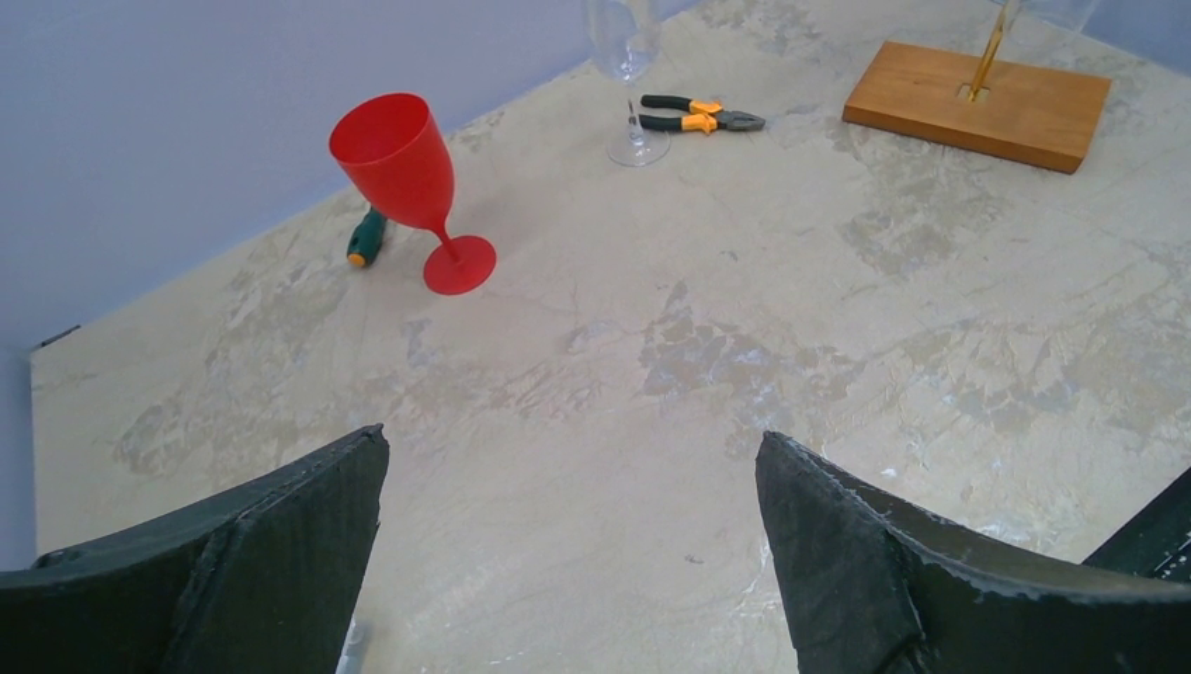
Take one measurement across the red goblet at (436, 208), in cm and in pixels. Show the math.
Physical size ≈ 18.3 cm
Endpoints: (361, 104), (487, 277)
Size in pixels = √((487 − 361)² + (277 − 104)²) = 214 px
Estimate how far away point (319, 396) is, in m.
0.533
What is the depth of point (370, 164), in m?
0.440
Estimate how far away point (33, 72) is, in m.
0.501
